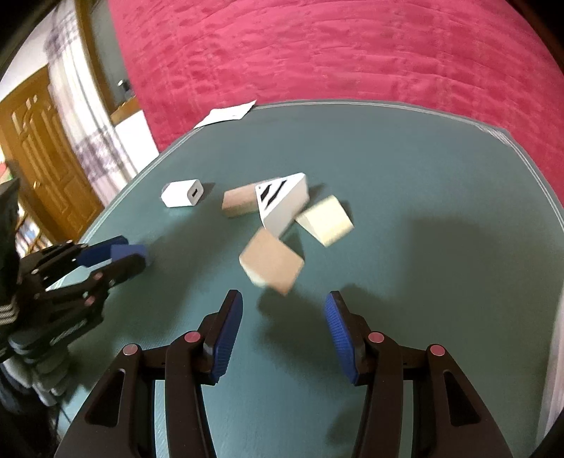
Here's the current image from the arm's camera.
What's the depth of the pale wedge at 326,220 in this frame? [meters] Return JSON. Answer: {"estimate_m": 0.160}
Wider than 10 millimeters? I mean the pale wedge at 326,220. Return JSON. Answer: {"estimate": true}
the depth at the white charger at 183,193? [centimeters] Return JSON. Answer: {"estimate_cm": 22.0}
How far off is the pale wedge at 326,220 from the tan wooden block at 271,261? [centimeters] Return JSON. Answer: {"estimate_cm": 5.1}
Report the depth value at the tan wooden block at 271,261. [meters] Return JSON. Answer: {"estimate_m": 0.143}
